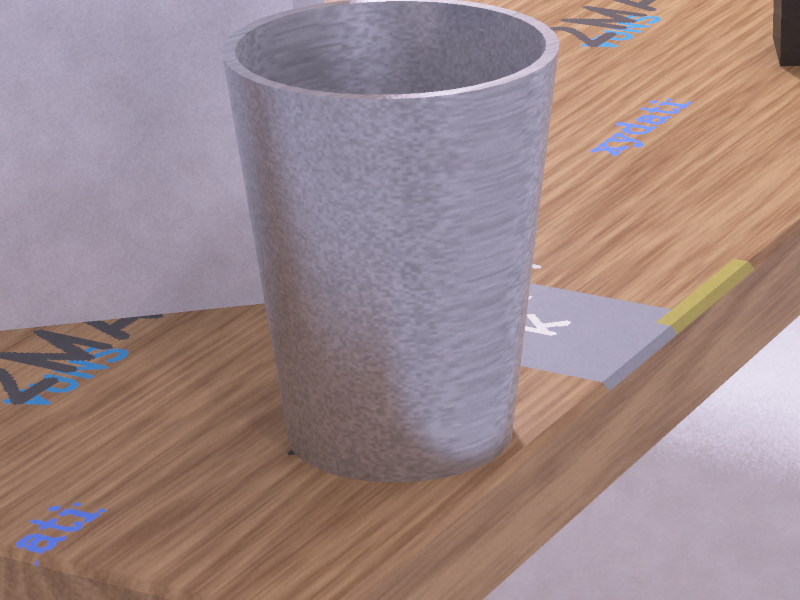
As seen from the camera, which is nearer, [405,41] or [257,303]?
[405,41]

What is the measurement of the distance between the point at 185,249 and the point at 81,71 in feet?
0.184

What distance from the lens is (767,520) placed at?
8.431 feet

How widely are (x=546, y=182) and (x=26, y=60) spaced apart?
0.601 ft

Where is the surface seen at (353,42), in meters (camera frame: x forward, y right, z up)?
(0.710, -0.011, 0.061)

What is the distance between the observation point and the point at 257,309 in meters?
0.786

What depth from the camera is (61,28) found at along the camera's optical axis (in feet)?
2.463

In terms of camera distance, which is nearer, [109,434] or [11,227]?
[109,434]

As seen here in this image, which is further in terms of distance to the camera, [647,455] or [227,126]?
[647,455]

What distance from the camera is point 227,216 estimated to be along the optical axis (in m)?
0.779

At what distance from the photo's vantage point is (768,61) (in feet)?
3.190

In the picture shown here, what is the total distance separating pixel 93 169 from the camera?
30.16 inches

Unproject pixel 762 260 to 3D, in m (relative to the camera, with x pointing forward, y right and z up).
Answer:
(0.815, 0.099, 0.011)

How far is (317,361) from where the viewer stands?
679 mm

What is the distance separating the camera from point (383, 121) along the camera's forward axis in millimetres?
643

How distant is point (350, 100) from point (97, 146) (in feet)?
0.457

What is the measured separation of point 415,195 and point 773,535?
1.930 metres

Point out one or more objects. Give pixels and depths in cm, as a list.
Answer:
- cup (394, 222): 65.5 cm
